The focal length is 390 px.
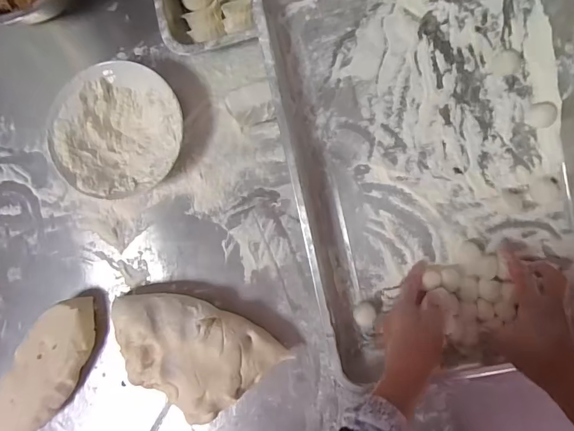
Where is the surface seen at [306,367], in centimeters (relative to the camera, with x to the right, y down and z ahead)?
(2.6, 19.8, 51.3)

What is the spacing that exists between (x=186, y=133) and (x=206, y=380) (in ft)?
1.040

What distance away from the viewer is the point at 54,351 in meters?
0.498

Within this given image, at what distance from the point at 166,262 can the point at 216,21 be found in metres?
0.332

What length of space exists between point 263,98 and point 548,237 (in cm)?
38.7

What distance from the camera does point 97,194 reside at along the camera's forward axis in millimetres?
496

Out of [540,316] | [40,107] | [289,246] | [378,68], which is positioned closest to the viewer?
[540,316]

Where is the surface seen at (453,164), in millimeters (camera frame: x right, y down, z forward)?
(202, -62, 477)

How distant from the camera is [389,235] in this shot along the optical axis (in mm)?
489

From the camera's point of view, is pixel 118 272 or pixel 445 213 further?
pixel 118 272

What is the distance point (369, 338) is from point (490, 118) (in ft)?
1.007

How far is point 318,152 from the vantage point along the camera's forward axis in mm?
483

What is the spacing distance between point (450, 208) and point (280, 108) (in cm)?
23.8

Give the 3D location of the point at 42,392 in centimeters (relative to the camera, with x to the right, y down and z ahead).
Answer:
(-31.1, 22.6, 50.1)

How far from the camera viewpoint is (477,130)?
1.541ft

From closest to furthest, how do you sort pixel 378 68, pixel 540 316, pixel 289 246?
pixel 540 316 < pixel 378 68 < pixel 289 246

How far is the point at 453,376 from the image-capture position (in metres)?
0.486

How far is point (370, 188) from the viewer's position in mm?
483

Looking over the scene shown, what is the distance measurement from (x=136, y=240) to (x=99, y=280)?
0.255ft

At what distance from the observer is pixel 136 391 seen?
54.0 centimetres

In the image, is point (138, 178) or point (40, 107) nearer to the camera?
point (138, 178)

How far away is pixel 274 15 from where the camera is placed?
1.449 ft

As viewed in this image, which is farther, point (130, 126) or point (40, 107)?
point (40, 107)
